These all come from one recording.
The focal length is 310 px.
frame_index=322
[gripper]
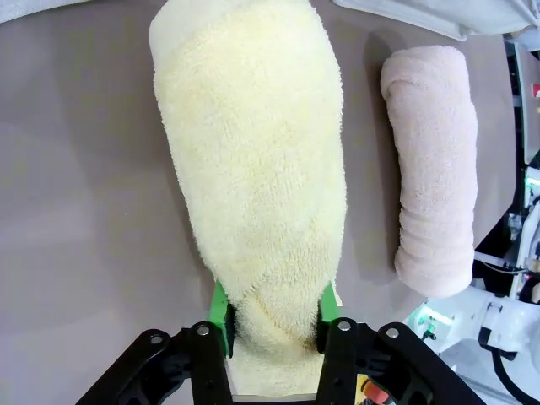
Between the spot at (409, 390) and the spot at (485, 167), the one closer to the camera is the spot at (409, 390).
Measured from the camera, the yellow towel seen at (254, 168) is ten centimetres away.
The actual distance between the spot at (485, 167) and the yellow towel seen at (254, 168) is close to forty-six centimetres.
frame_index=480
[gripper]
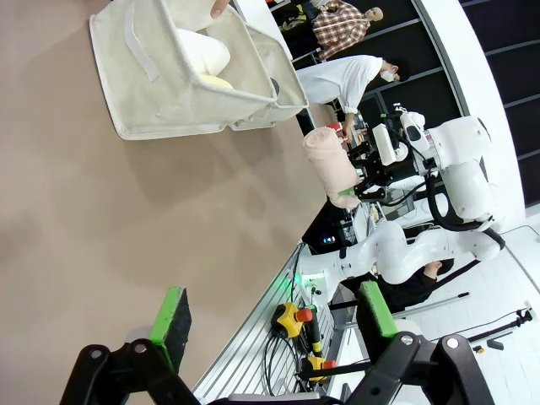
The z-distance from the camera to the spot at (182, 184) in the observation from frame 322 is eleven centimetres.
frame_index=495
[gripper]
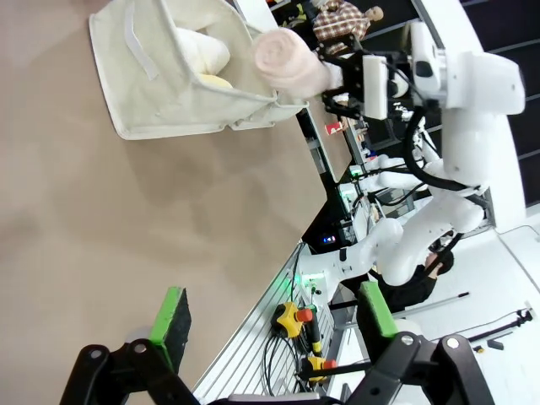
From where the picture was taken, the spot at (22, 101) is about twenty-four centimetres away.
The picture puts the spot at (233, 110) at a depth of forty-seven centimetres.
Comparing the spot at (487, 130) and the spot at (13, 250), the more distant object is the spot at (487, 130).
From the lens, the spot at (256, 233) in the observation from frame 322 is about eleven centimetres away.
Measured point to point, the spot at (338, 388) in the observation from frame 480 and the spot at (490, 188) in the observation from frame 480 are eighty-eight centimetres apart.
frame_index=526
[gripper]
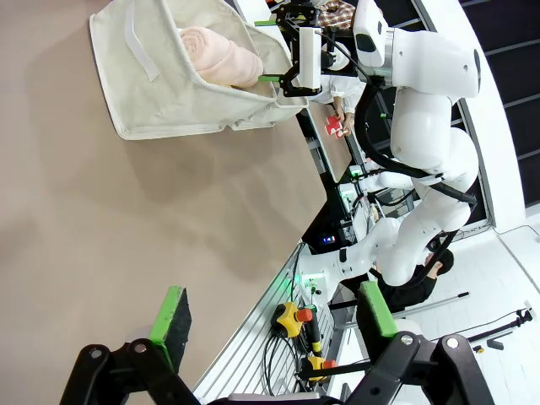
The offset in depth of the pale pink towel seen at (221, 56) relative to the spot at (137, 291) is nine centimetres.
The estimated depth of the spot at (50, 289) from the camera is twenty-three centimetres.
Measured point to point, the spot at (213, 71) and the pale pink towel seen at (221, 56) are three centimetres apart.
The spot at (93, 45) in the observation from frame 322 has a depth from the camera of twelve centimetres.
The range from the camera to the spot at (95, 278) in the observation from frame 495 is twenty-eight centimetres.
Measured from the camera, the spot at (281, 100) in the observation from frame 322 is ten centimetres away.
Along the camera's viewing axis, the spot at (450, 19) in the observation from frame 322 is twenty-two centimetres out.
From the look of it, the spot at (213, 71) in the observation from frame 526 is forty-one centimetres from the camera.
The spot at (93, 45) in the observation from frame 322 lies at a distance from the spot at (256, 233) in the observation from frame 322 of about twelve centimetres.
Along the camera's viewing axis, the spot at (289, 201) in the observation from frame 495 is eighty-one centimetres out.
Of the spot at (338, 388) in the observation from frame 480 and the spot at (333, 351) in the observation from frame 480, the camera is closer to the spot at (338, 388) in the observation from frame 480.
